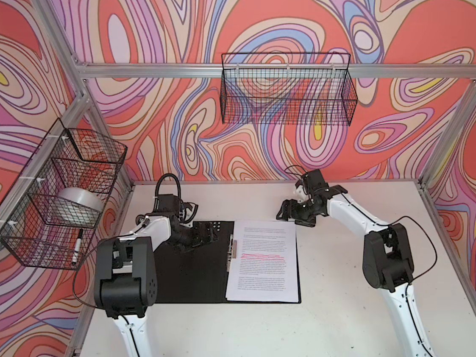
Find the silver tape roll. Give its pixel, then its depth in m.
(81, 206), 0.713 m
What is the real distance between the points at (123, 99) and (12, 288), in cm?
62.4
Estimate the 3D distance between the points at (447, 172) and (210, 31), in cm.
94.0
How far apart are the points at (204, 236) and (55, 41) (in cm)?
65.7
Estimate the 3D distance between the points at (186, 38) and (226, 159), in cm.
44.0
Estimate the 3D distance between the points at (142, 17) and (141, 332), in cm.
79.6
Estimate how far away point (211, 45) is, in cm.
89.6
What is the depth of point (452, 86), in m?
0.985
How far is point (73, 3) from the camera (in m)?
0.796
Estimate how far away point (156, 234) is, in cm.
67.9
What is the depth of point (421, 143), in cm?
115.9
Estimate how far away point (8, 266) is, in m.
0.688
